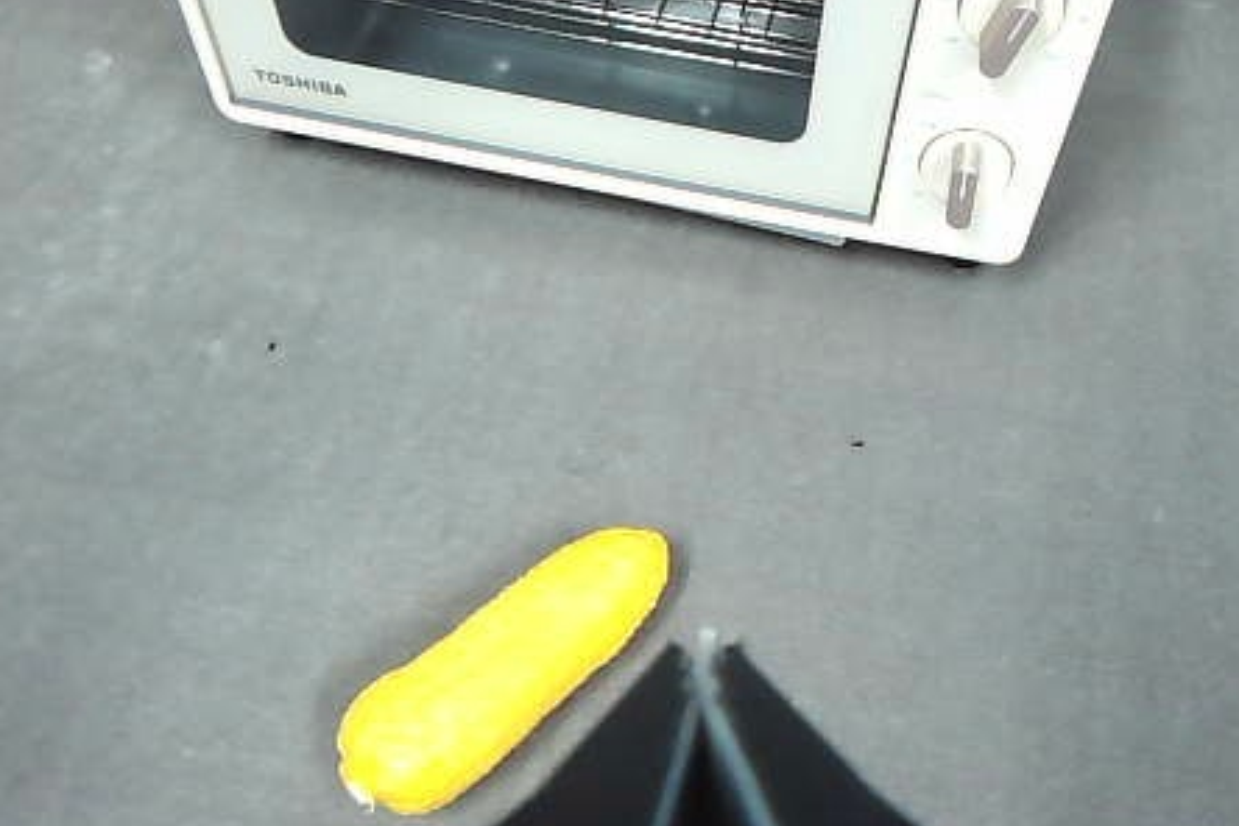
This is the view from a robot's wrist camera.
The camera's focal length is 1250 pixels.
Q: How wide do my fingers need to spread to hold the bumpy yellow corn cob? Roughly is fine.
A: Approximately 0.04 m.
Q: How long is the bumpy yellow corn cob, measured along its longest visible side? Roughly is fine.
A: Approximately 0.13 m.
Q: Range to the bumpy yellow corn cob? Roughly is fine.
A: Approximately 0.40 m.
